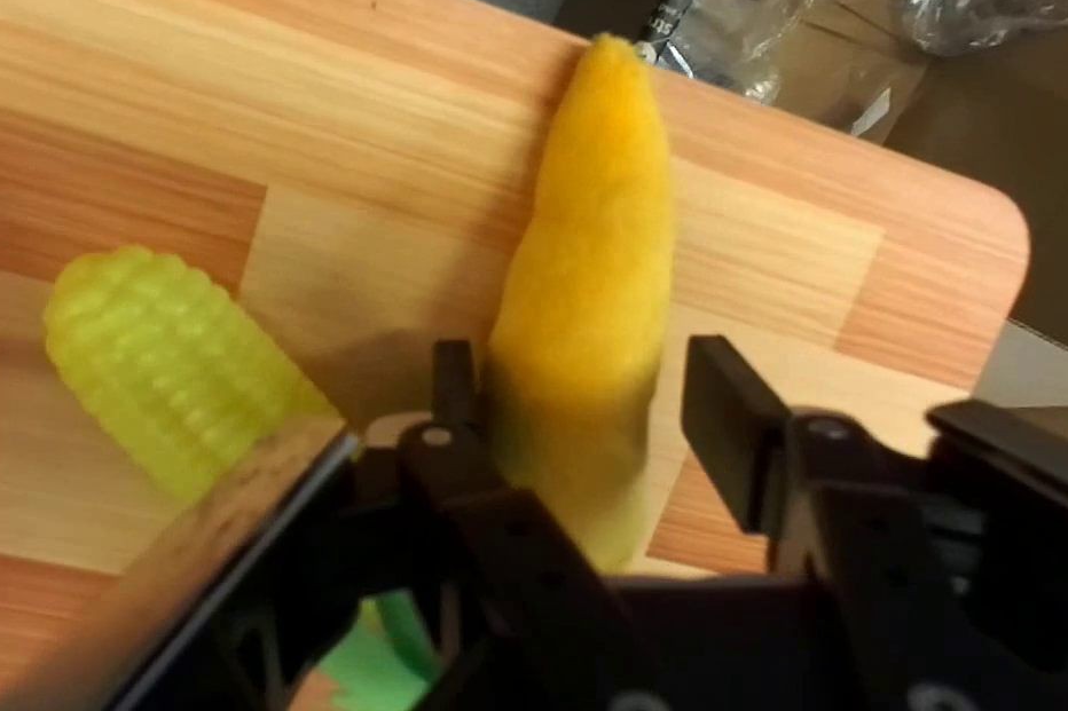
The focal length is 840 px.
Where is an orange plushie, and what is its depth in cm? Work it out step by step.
Location: (591, 241)
Edge pixels: (501, 296), (669, 308)
Span in pixels = √((669 - 501)² + (308 - 296)²) = 168 px
True span ≈ 3.2 cm
Distance from the camera = focal length × true span / span in pixels = 840 × 3.2 / 168 = 16.0 cm
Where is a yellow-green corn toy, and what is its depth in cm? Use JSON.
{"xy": [173, 368], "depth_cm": 14.8}
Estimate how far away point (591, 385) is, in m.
0.15
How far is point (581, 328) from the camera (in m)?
0.15
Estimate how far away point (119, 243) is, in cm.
17.0
